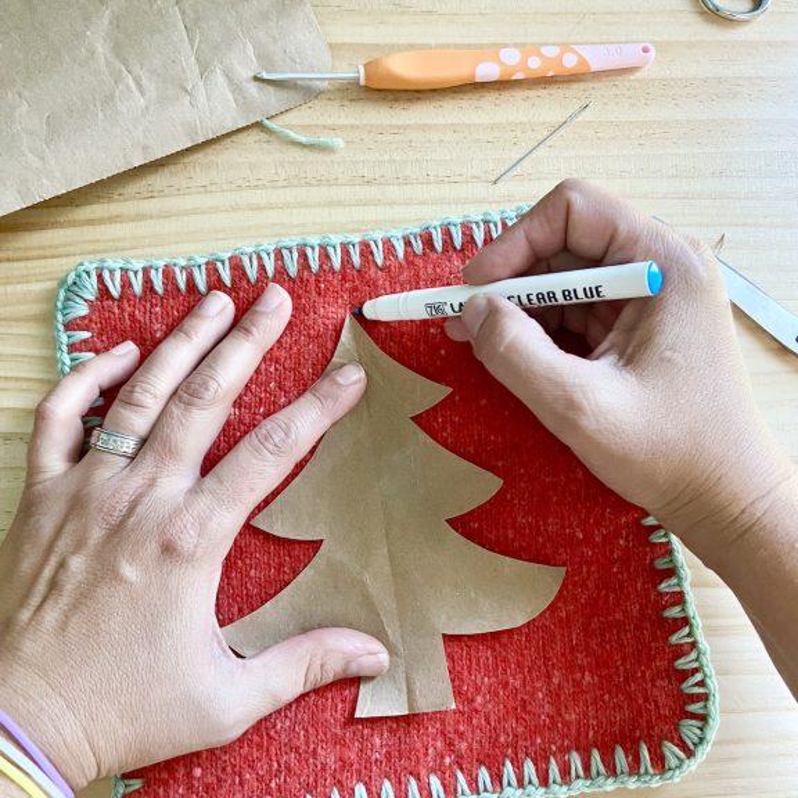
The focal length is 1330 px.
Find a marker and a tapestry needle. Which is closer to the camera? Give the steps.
Marker: pixel (524, 291), depth ~ 50.9 cm
Tapestry needle: pixel (542, 143), depth ~ 58.1 cm
Depths: 50.9 < 58.1
Closer: marker
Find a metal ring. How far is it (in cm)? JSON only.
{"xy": [115, 442], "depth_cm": 51.9}
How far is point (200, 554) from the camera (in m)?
0.51
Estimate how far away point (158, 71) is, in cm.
55.8
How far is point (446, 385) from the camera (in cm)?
55.2
